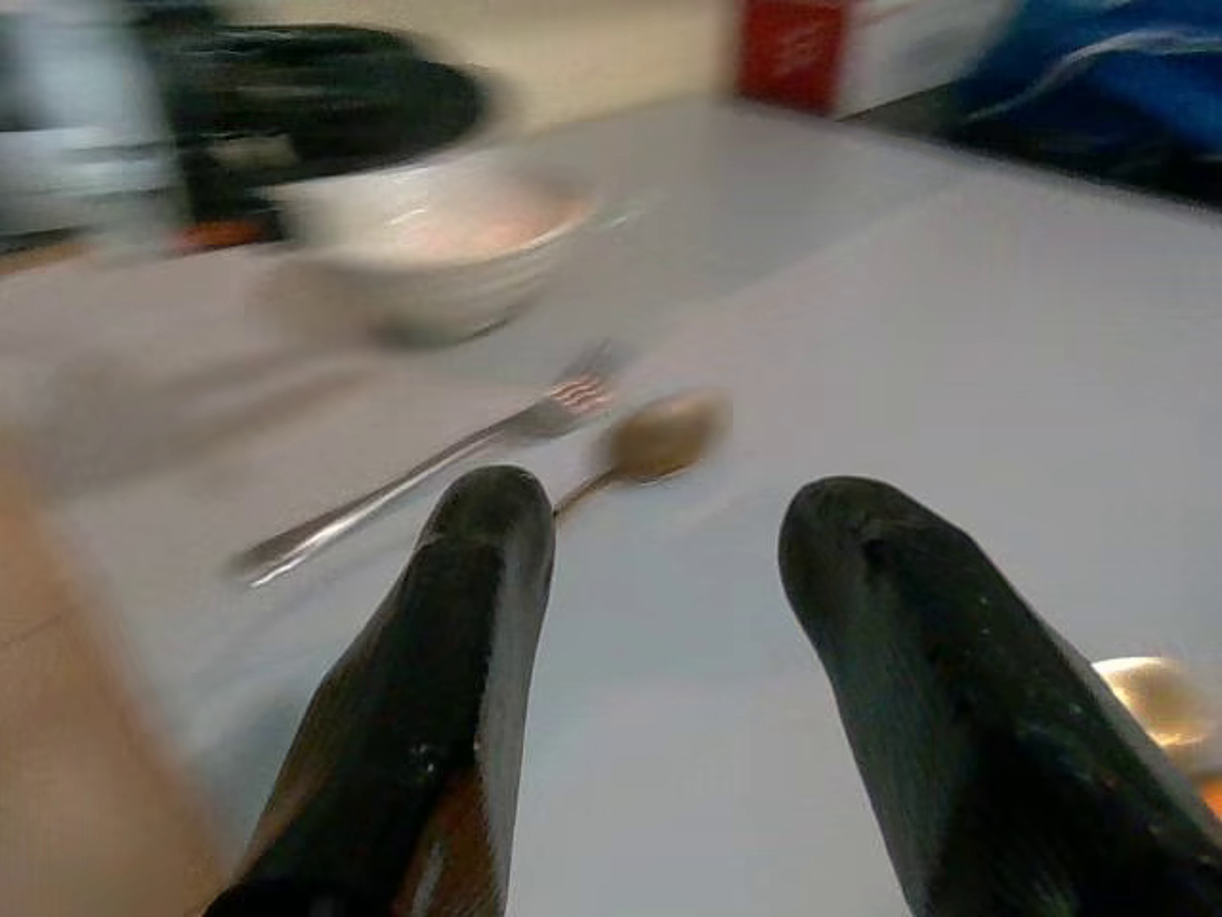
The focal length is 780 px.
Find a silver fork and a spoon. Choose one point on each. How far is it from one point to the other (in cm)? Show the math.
Silver fork: at (579, 396), depth ≈ 36.4 cm
Spoon: at (669, 434), depth ≈ 33.8 cm
Gap in the image plane ≈ 4.4 cm
Depth gap = 36.4 - 33.8 = 2.6 cm
Total distance = sqrt(gap in the image plane^2 + depth gap^2) = sqrt(4.4^2 + 2.6^2) = 5.1 cm
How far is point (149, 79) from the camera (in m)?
0.189
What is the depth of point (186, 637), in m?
0.263
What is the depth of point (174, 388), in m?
0.381
